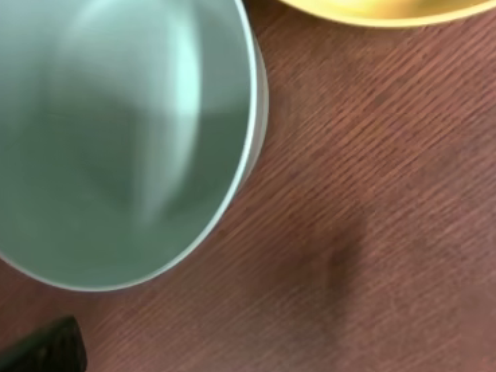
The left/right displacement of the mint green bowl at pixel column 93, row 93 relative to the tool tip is 7.9 cm left.
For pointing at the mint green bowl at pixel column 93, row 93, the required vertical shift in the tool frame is up.
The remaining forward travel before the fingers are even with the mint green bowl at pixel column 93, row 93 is 10.4 cm.
